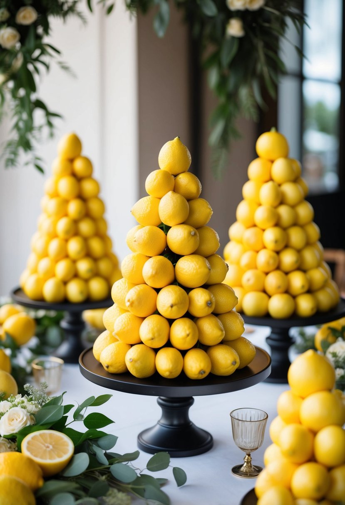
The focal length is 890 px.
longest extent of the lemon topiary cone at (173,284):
40 cm.
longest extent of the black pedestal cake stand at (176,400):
32 cm.
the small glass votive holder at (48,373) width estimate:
6 cm.
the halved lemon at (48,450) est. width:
8 cm.
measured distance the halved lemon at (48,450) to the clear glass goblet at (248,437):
33 cm.
